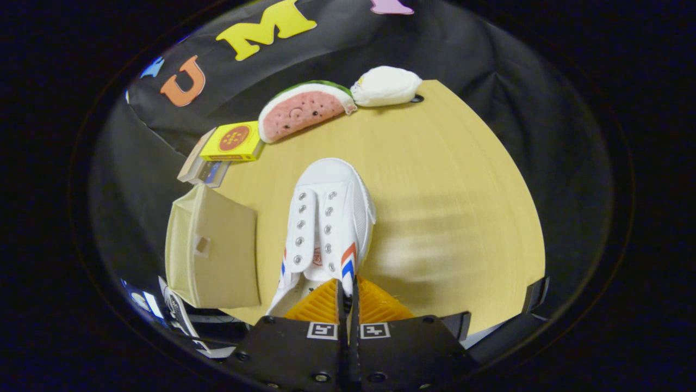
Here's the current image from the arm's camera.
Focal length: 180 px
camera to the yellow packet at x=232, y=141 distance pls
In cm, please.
approx. 47.9 cm

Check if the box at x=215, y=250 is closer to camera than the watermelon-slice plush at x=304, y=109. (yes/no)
yes

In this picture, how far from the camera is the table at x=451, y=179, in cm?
approx. 28.7 cm

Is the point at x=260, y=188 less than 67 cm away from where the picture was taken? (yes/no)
yes

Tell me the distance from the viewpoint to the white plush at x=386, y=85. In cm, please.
approx. 34.4 cm

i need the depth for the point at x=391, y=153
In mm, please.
approx. 357 mm

